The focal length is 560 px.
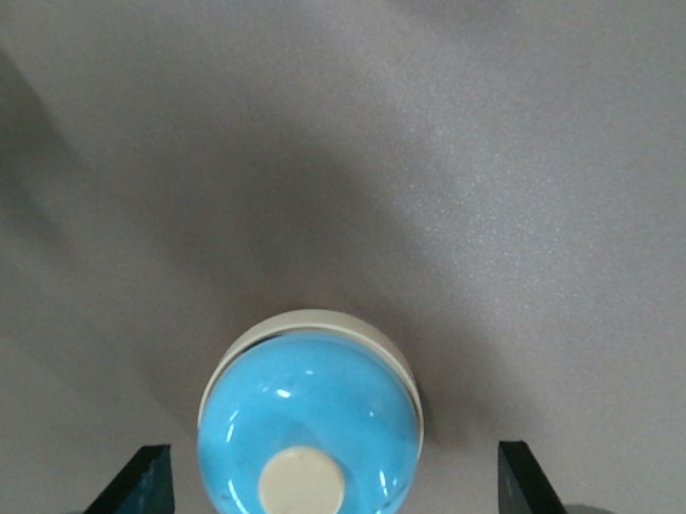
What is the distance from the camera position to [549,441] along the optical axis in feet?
0.543

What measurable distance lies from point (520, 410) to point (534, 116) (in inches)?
3.39

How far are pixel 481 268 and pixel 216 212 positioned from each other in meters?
0.077

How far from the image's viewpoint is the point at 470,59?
0.148 meters

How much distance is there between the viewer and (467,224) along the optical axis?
0.155 m

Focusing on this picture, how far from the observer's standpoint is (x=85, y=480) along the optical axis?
0.558ft

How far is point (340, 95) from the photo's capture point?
15.0 centimetres

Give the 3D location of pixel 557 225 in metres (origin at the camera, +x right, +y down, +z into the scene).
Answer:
(0.061, -0.009, 0.155)

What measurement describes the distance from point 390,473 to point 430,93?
0.324 ft

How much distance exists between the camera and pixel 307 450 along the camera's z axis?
0.126 metres

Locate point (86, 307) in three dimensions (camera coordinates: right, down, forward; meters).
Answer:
(-0.073, 0.014, 0.161)

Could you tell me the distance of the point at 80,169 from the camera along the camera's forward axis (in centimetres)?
15.5

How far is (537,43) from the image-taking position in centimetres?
14.7

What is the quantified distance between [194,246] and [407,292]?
6.2 cm

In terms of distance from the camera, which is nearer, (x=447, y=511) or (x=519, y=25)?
(x=519, y=25)

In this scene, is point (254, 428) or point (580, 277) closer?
point (254, 428)

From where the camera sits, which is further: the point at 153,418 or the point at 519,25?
the point at 153,418
